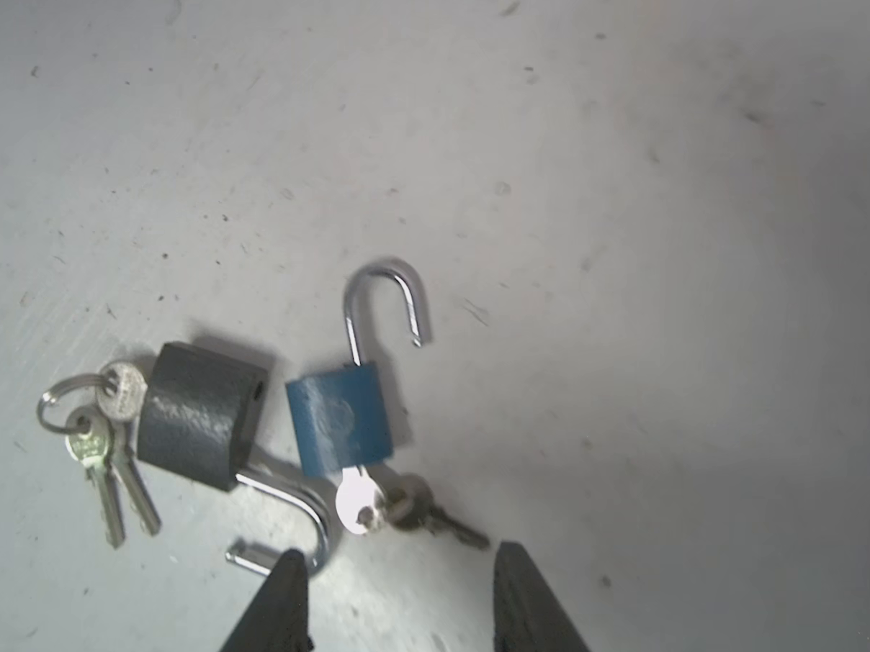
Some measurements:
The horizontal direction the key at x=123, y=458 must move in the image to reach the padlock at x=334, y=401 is right.
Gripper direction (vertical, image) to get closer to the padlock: up.
